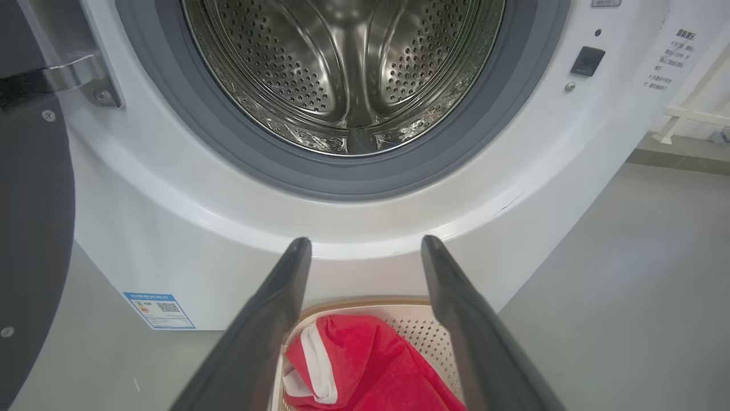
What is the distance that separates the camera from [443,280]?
3.23 inches

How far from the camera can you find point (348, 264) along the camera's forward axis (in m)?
0.373

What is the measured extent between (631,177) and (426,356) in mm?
1328

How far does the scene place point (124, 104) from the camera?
23.2 cm

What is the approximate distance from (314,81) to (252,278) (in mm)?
422

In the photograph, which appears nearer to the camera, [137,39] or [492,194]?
[137,39]

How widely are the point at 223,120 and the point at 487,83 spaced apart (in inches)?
10.30

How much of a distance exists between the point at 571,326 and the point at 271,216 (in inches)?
26.55

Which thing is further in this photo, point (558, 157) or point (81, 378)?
point (81, 378)

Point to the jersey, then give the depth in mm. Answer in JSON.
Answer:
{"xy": [365, 366], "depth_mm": 366}

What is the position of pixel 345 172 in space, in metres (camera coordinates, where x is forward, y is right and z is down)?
(0.325, -0.025, -0.056)

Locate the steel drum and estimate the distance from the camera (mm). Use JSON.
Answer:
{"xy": [348, 63], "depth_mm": 552}

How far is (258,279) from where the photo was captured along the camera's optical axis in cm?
38.2

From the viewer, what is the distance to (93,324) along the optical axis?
1.588ft

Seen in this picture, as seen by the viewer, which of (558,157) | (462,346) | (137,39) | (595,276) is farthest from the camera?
(595,276)

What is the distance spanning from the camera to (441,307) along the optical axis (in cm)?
8.3

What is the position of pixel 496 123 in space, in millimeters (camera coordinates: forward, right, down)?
(272, 129, -96)

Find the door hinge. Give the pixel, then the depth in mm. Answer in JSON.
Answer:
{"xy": [74, 75], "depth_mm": 193}

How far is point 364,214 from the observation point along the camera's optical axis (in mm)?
343

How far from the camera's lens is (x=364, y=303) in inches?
16.52
